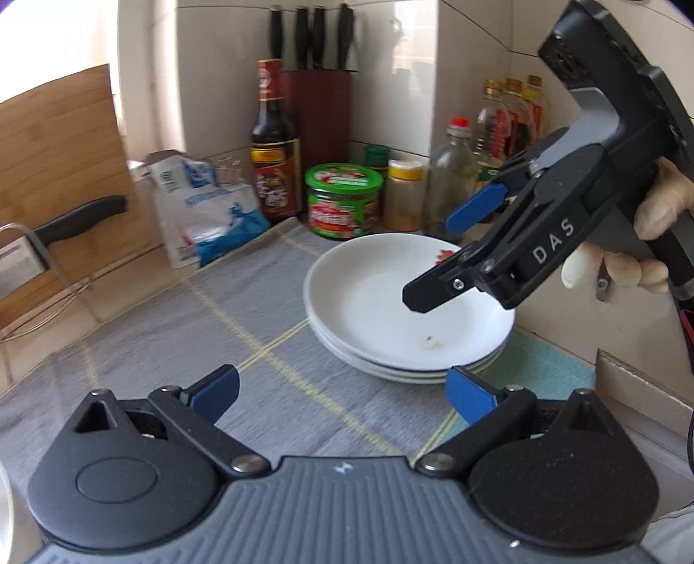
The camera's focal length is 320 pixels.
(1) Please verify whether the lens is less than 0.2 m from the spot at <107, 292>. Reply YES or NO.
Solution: NO
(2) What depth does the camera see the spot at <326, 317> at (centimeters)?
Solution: 26.4 cm
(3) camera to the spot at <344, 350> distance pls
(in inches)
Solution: 8.7 in
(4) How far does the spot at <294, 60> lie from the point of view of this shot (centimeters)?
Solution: 41.2 cm
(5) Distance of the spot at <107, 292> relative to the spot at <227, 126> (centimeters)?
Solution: 29.0 cm
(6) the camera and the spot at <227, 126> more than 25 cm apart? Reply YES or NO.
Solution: YES
